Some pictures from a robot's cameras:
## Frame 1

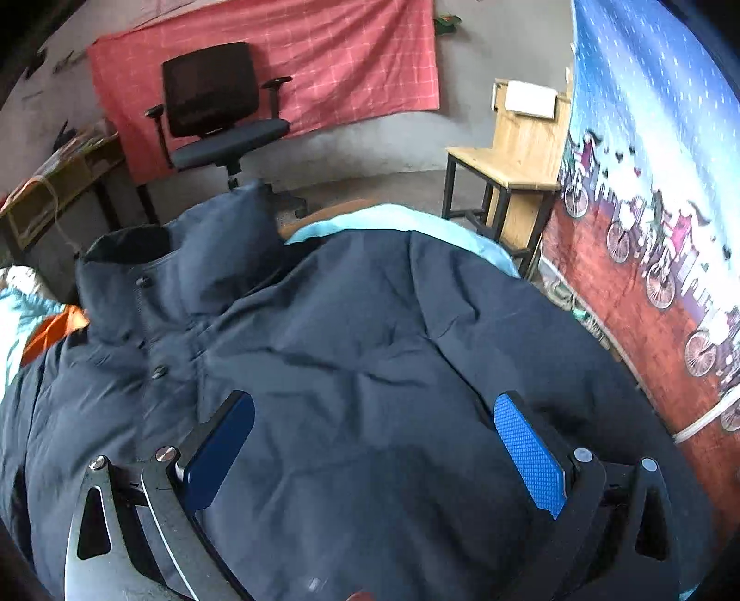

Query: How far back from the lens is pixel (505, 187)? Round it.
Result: 25 inches.
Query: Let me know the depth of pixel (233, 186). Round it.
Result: Maybe 41 inches.
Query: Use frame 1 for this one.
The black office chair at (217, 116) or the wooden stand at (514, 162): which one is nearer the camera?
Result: The wooden stand is nearer the lens.
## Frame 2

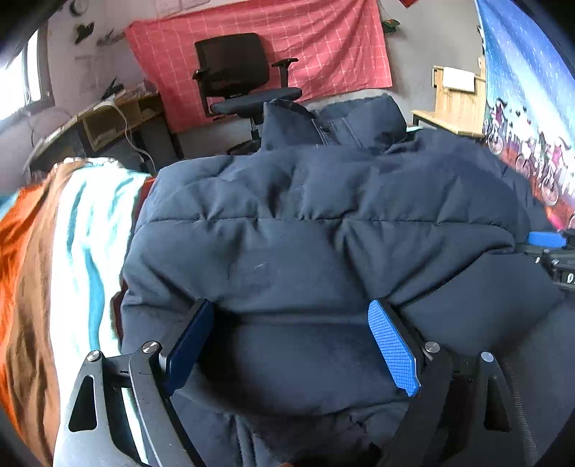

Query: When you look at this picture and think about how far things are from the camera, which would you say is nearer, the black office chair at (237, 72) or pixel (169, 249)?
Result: I'd say pixel (169, 249).
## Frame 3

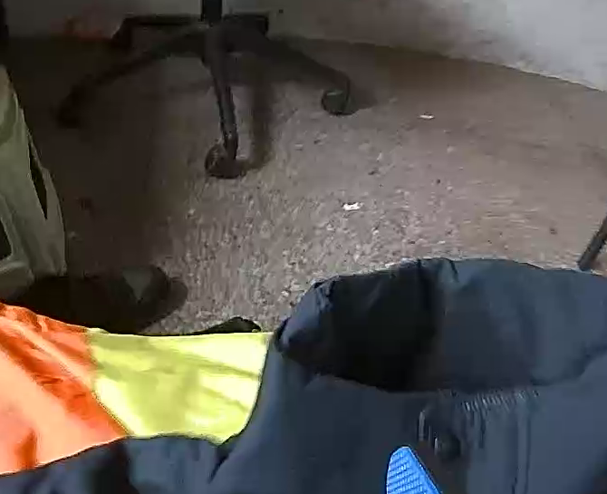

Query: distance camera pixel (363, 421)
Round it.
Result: Maybe 7 inches.
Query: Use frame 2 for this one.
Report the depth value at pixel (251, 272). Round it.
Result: It's roughly 4 inches from the lens.
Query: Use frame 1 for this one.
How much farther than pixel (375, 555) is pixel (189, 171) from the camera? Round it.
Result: Estimated 41 inches.
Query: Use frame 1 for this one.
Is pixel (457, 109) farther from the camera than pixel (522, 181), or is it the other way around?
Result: Pixel (457, 109) is deeper.
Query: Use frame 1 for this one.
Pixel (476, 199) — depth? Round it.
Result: Close to 56 inches.
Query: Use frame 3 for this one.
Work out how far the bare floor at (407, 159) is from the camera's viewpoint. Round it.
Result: It's about 47 inches away.
